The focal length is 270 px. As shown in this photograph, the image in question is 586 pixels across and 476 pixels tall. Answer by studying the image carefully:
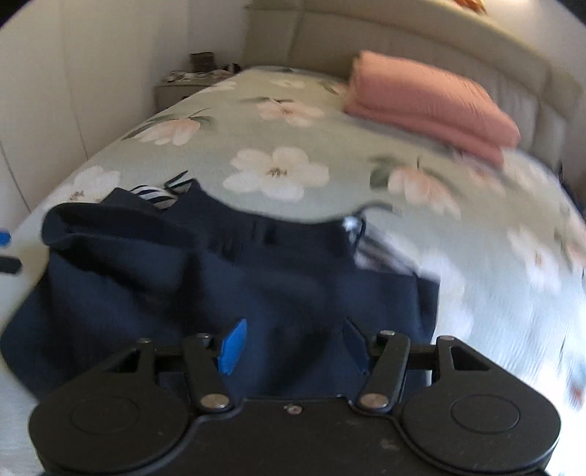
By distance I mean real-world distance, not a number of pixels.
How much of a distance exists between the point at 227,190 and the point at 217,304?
261 millimetres

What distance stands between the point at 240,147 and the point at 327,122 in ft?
1.010

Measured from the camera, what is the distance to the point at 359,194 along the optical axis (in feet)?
1.592

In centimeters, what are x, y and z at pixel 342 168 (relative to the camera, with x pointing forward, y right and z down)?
(54.2, 9.6, -18.1)

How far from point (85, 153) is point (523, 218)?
1.846 meters

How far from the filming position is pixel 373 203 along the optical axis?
47.1cm

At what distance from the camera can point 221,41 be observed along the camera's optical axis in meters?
1.281

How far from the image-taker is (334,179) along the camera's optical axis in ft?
1.666

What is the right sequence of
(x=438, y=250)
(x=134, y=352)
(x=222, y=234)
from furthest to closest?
(x=438, y=250)
(x=222, y=234)
(x=134, y=352)

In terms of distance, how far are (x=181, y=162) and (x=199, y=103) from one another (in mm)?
394

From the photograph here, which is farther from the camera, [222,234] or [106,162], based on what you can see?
[106,162]

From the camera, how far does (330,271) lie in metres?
0.286

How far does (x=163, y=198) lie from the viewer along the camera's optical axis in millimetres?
367

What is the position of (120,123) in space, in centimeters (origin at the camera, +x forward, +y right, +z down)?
(118.2, -100.0, -75.0)

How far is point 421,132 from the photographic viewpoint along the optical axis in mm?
760

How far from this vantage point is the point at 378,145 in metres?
0.650

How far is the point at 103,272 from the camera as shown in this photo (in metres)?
0.229

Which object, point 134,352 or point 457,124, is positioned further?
point 457,124

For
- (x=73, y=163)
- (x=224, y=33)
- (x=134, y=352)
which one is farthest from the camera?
(x=224, y=33)

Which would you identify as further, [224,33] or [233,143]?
[224,33]

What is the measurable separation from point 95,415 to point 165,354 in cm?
3.5

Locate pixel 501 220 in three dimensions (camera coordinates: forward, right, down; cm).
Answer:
(51.9, 49.5, -8.5)

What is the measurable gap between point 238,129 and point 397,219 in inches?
17.42
